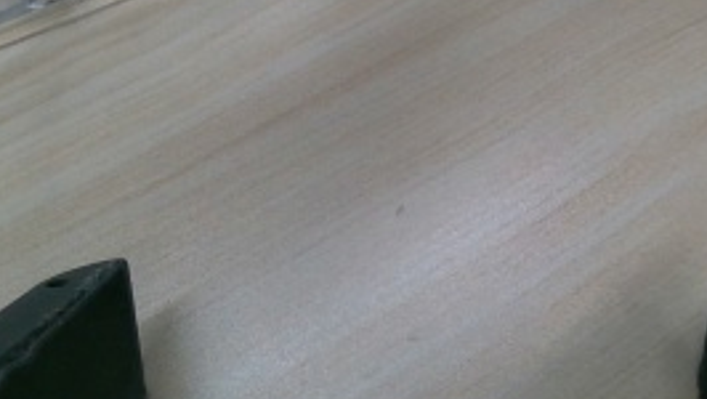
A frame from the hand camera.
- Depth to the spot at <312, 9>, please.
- It's about 0.136 metres away.
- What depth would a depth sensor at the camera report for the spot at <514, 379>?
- Around 0.095 metres.
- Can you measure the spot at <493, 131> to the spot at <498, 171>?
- Somewhere around 0.009 metres.
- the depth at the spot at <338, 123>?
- Its depth is about 0.120 metres.
